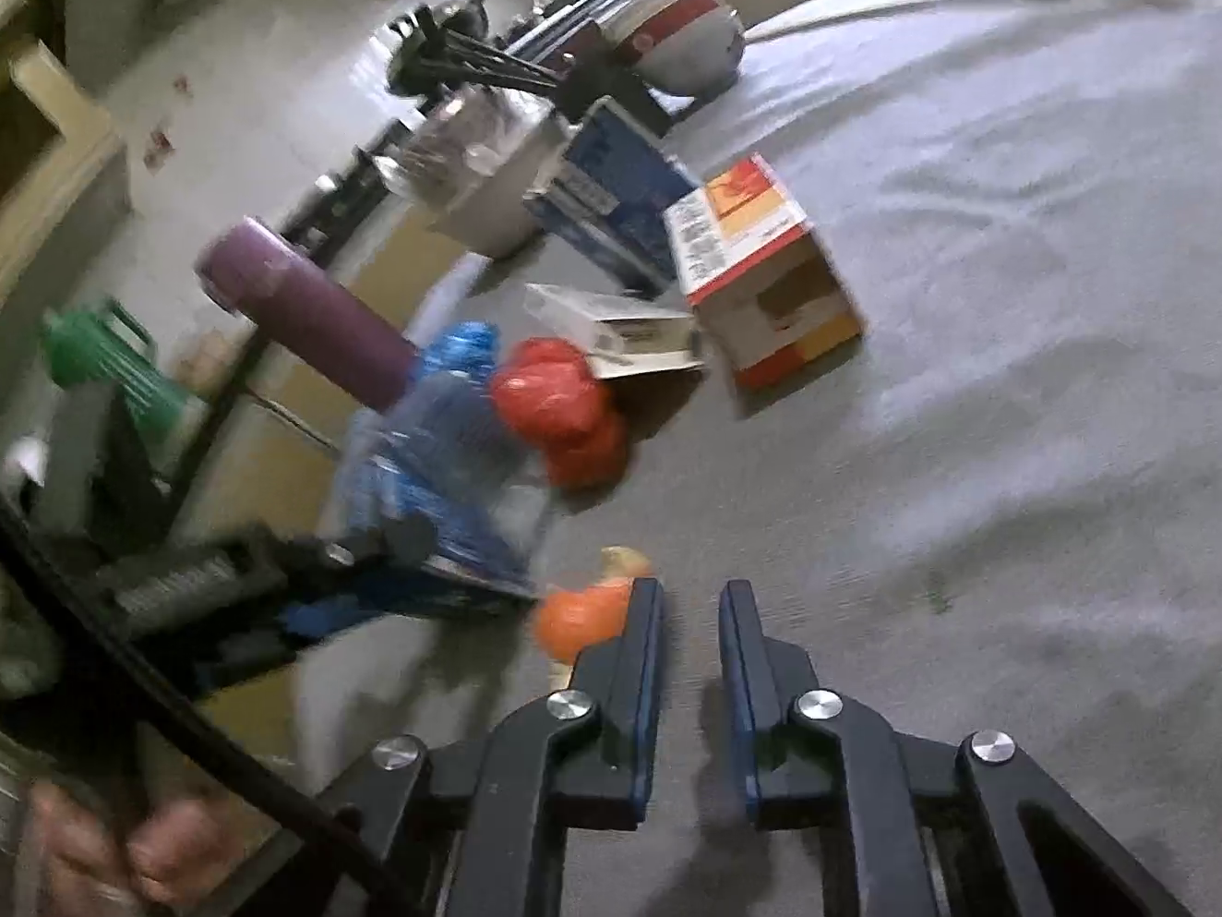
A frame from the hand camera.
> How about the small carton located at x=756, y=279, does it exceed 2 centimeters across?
Yes
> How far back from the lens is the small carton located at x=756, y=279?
Roughly 17.1 centimeters
